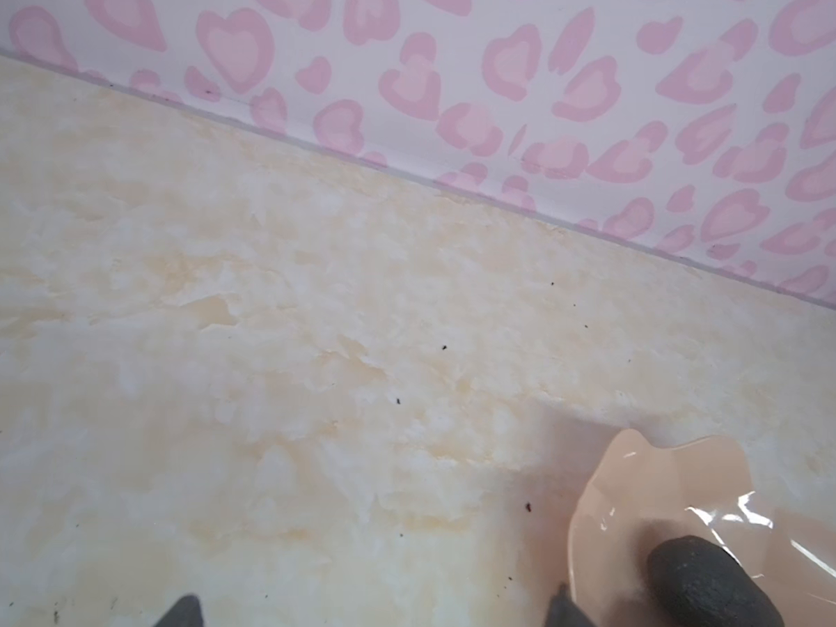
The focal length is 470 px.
Based on the image, should the gripper go left or right to retreat from the fruit bowl @ 659,493?
=> Left.
Name the horizontal direction in the image that the avocado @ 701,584 should be moved to align with the gripper.
=> Left.
